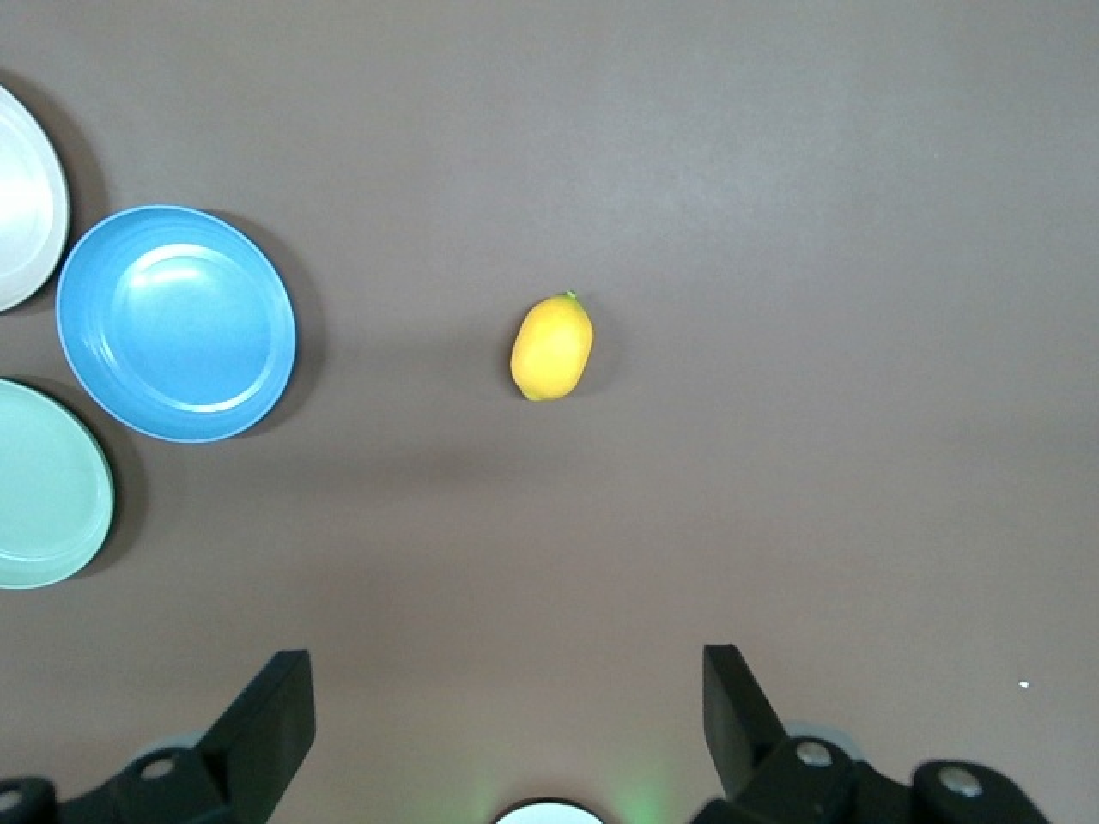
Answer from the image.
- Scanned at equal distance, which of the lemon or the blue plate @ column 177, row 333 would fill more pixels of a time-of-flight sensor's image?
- The blue plate
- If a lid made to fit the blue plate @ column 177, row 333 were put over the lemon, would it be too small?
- No
